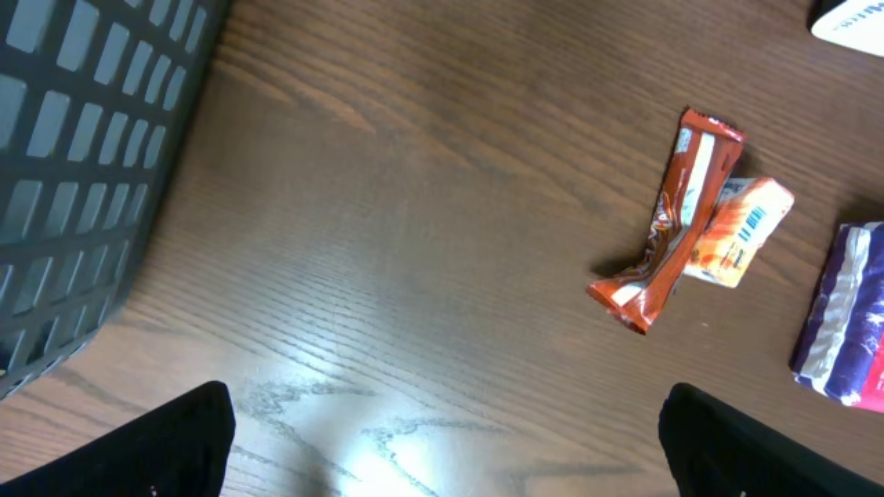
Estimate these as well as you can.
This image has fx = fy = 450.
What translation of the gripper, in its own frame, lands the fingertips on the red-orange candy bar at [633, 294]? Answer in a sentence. You'd move 0.132 m right, 0.093 m down and 0.196 m forward.
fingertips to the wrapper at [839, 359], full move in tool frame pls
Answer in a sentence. In the end effector's own frame, reaching the wrapper at [839, 359] takes a move of 0.300 m right, 0.151 m down and 0.197 m forward.
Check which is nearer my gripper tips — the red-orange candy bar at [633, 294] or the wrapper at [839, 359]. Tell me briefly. The red-orange candy bar.
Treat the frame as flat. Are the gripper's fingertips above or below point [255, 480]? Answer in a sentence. In the frame, the gripper's fingertips are above point [255, 480].
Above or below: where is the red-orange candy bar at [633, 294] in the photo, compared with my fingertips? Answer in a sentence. In the photo, the red-orange candy bar at [633, 294] is above the fingertips.
